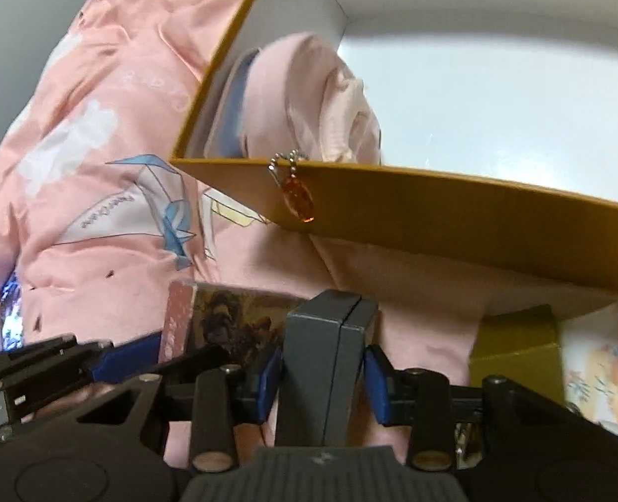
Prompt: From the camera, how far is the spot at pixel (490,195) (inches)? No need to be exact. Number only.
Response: 4

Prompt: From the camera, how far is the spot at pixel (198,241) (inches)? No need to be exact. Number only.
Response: 11

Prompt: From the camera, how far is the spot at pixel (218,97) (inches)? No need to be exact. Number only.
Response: 7

